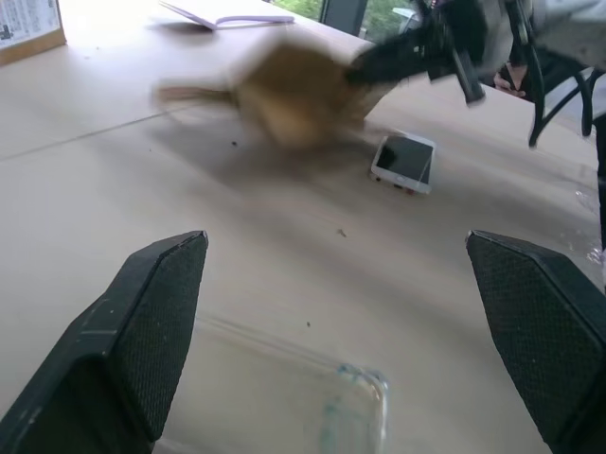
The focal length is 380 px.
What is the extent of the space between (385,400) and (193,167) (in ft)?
0.686

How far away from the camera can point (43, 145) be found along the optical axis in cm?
26.7

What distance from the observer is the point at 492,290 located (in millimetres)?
86

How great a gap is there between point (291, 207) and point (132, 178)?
0.113 m

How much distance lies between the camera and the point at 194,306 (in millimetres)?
92

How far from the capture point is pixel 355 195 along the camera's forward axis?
1.005 feet

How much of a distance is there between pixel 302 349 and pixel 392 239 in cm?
12.0

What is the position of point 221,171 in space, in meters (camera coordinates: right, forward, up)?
(-0.063, 0.288, 0.044)

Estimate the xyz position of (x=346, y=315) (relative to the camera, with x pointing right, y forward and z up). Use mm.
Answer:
(24, 207, -48)

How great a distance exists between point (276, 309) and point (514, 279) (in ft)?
0.457

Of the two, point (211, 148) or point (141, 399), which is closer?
point (141, 399)

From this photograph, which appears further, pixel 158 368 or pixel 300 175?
pixel 300 175

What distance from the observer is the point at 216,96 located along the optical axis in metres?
0.329

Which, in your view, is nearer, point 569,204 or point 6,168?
point 6,168

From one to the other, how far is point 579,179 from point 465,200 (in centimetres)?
20.4

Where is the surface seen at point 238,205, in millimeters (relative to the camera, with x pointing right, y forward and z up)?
(-45, 262, 16)

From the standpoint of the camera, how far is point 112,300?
63mm

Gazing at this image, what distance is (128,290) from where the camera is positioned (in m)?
0.065

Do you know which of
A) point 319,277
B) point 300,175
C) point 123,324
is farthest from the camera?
point 300,175

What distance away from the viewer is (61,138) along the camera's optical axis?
0.279 meters

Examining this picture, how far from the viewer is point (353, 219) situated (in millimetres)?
279

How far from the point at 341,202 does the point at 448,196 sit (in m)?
0.112

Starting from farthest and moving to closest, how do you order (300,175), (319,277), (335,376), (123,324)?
(300,175) → (319,277) → (335,376) → (123,324)
